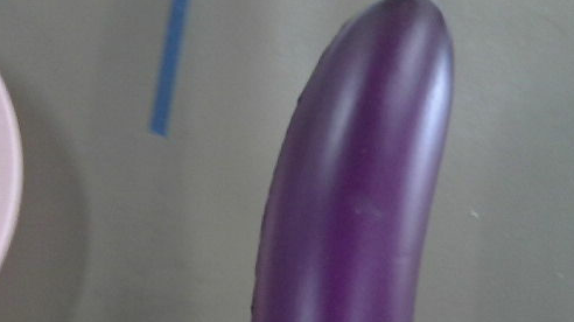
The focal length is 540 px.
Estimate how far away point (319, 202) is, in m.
0.098
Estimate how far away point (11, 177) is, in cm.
26.2
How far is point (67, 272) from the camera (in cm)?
28.0
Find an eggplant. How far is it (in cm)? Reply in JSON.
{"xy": [356, 169], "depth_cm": 9.7}
